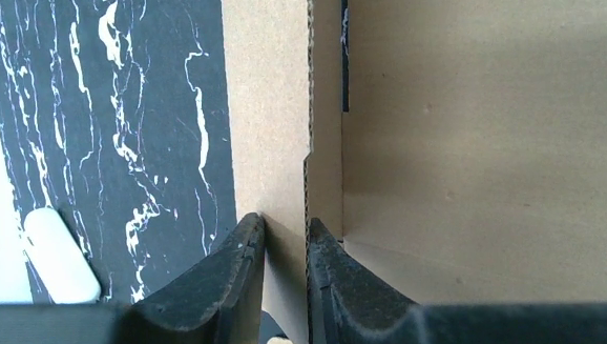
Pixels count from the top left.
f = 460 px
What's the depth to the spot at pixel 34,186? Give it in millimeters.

453 millimeters

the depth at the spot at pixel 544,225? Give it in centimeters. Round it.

16 centimeters

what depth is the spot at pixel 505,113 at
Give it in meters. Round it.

0.16 meters

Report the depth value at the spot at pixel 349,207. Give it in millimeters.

214 millimeters

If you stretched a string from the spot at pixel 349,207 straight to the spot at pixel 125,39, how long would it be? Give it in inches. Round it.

8 inches

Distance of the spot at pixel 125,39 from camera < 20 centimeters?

no

